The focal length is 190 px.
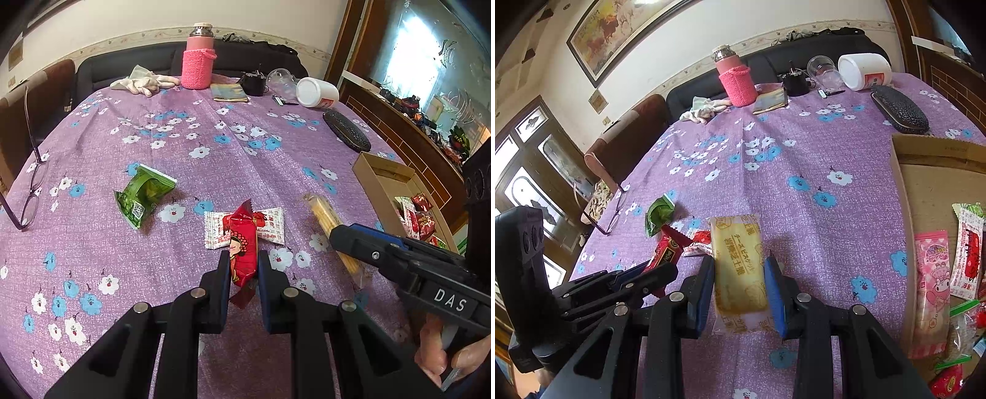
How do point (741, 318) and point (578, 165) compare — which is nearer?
point (741, 318)

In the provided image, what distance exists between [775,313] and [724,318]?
38 millimetres

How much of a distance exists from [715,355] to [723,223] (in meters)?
0.115

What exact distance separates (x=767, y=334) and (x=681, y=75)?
192.7 centimetres

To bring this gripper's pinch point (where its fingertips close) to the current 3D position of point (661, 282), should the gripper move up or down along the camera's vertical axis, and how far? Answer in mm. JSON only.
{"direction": "down", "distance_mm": 23}

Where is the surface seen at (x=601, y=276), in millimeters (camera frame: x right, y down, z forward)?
(-135, 63, 144)

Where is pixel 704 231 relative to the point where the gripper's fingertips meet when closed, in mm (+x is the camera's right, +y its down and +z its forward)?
(-38, -15, 80)

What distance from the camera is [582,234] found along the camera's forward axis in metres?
2.244

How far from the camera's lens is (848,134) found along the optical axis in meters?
0.215

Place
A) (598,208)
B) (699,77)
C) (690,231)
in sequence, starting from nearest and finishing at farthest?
(690,231)
(699,77)
(598,208)

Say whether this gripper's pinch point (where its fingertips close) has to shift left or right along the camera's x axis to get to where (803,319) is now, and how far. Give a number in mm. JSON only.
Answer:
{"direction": "right", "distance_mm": 27}

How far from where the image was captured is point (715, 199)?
0.251 m

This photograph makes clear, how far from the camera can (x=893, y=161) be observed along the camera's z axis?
0.459 feet

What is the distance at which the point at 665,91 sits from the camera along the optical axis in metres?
1.517

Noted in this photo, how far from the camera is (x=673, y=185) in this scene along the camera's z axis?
329mm

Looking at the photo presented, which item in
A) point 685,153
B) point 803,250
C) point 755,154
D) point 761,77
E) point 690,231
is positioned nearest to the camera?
point 803,250

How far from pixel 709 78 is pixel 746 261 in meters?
1.579

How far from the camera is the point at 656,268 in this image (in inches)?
5.69

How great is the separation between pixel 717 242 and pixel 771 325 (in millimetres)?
67

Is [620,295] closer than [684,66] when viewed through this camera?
Yes

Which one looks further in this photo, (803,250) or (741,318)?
(803,250)

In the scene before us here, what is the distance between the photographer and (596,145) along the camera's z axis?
1.024 meters

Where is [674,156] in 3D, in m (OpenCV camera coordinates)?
(-0.143, -0.126, 0.402)

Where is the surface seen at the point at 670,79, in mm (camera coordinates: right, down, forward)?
(-637, -1276, 1407)

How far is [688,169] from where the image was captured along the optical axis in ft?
1.101

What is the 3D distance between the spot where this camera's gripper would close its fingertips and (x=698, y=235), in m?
0.089

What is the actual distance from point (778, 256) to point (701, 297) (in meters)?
0.097
